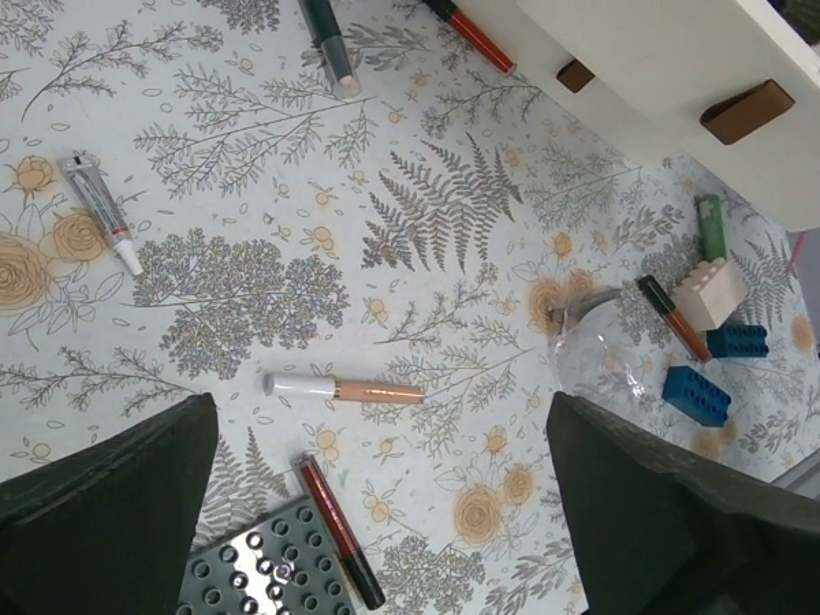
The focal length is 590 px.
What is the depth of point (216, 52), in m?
0.367
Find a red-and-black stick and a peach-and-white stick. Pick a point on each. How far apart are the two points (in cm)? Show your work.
Red-and-black stick: pixel (330, 509), depth: about 35.7 cm
Peach-and-white stick: pixel (346, 390), depth: about 36.9 cm
Gap across the image: about 7.2 cm
Depth gap = 36.9 - 35.7 = 1.2 cm
Distance = sqrt(gap across the image^2 + depth gap^2) = sqrt(7.2^2 + 1.2^2) = 7.3 cm
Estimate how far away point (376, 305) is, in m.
0.400
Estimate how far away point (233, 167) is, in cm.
36.3
